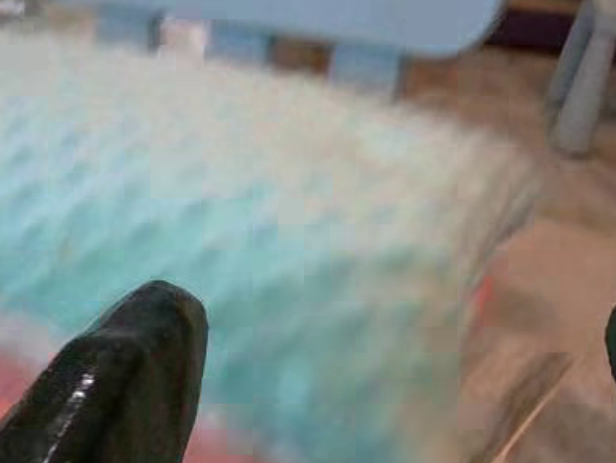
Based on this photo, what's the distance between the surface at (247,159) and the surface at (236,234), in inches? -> 1.7
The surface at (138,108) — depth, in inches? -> 11.1
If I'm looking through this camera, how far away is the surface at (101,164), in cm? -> 25.2
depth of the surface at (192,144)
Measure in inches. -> 10.2
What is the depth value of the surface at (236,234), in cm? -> 21.9
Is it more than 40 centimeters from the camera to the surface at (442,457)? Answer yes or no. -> No
